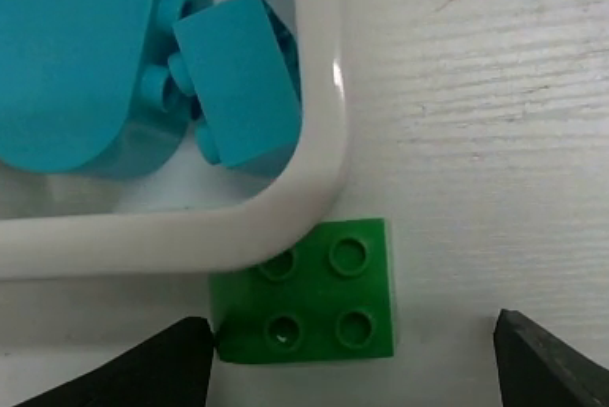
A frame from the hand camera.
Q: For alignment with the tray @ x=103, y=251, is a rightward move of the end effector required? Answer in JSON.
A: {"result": false}
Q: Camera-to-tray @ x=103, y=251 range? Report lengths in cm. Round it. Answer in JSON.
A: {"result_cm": 7}
